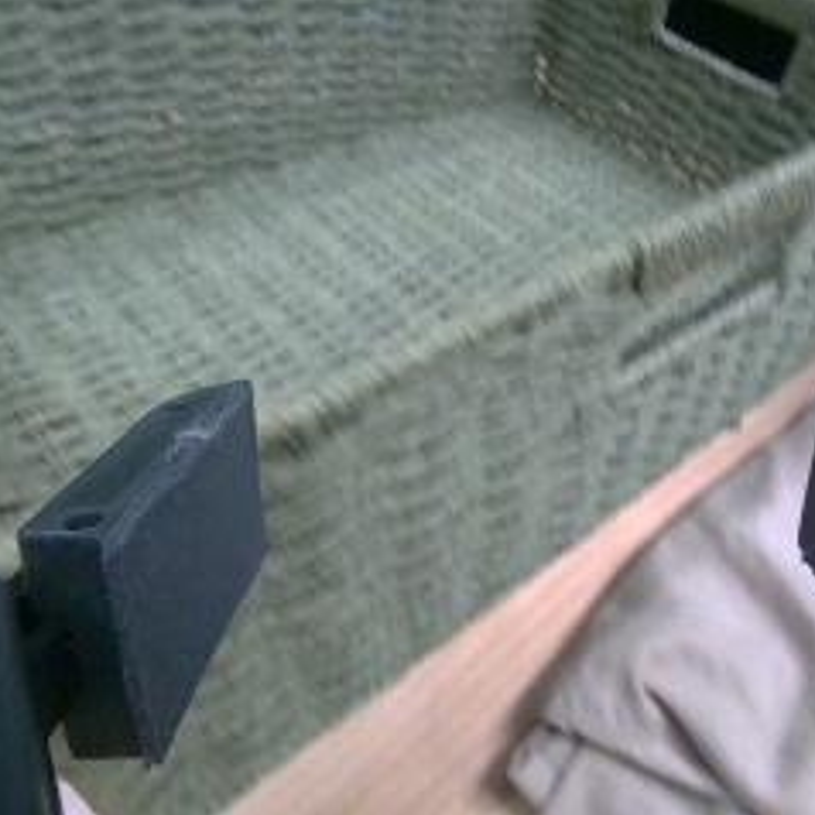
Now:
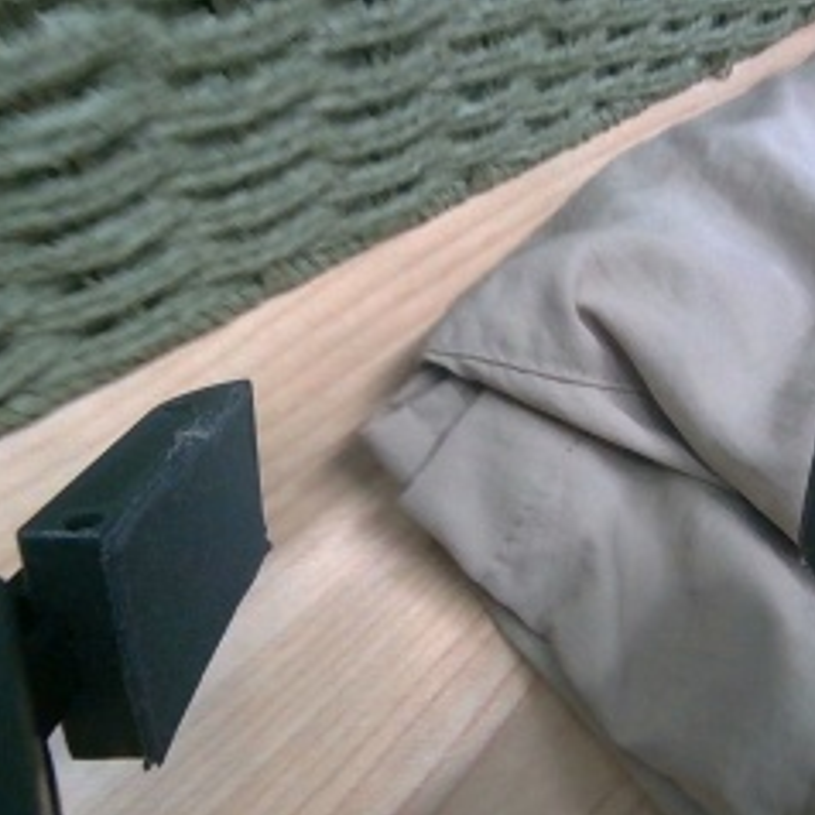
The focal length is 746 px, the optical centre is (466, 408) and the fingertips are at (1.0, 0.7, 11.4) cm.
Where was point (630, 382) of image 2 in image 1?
[683, 742]
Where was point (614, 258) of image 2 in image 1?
[668, 655]
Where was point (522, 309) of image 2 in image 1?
[608, 689]
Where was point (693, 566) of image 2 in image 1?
out of view
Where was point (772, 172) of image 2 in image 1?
[770, 564]
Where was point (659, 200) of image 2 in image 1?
[694, 587]
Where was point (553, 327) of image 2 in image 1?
[629, 704]
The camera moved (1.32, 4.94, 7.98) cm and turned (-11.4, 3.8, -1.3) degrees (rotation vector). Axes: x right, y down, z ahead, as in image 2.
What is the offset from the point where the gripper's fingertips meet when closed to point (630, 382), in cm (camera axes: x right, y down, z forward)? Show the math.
Same point in image 1: (683, 742)
Lens distortion: small
Corrected for the turn = (683, 742) rotated by (11.4, -3.8, 1.3) degrees = (613, 576)
Disparity in y = 576 - 382 = 194 px
Pixels from centre = 576 - 408 = 168 px
Depth = (focal length * move down - pixels from centre * move ahead) / disparity = (746 * 4.94 - 168 * 7.98) / 194 = (3685.24 - 1340.64) / 194 = 2344.6 / 194 = 12.1 cm
Right of the camera = (x - centre x) * depth / focal length = (630 - 466) * 12.1 / 746 = 2.7 cm
Down from the camera = (y - centre y) * depth / focal length = (382 - 408) * 12.1 / 746 = -0.4 cm
From the fingertips = (right, down, depth) - fingertips = (2.7, -0.4, 12.1) - (1.0, 0.7, 11.4) = (1.7, -1.1, 0.7) cm
Between the fingers? maybe
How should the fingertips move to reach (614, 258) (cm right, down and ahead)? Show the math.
Same point in image 1: (668, 655)
Lens distortion: small
Corrected for the turn = (668, 655) rotated by (11.4, -3.8, 1.3) degrees = (604, 500)
Disparity in y = 500 - 258 = 242 px
Pixels from centre = 500 - 408 = 92 px
Depth = (focal length * move down - pixels from centre * move ahead) / disparity = (746 * 4.94 - 92 * 7.98) / 242 = (3685.24 - 734.16) / 242 = 2951.08 / 242 = 12.2 cm
Right of the camera = (x - centre x) * depth / focal length = (614 - 466) * 12.2 / 746 = 2.4 cm
Down from the camera = (y - centre y) * depth / focal length = (258 - 408) * 12.2 / 746 = -2.5 cm
From the fingertips = (right, down, depth) - fingertips = (2.4, -2.5, 12.2) - (1.0, 0.7, 11.4) = (1.4, -3.2, 0.8) cm
Between the fingers? no
